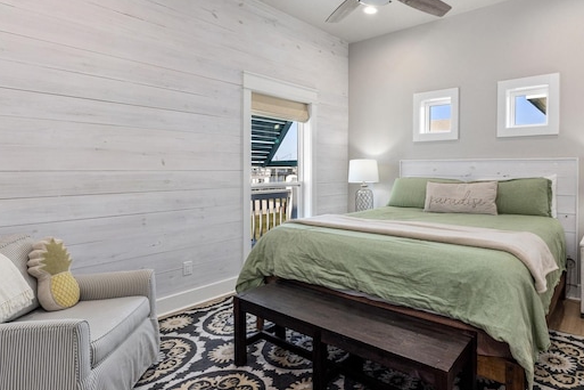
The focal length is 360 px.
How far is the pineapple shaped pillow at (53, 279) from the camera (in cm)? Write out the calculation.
Edges: (40, 240), (64, 309)
Physical size ≈ 37.9 cm
Size in pixels = √((64 − 40)² + (309 − 240)²) = 73 px
Depth = focal length × physical size / size in pixels = 360 × 37.9 / 73 = 186.9 cm
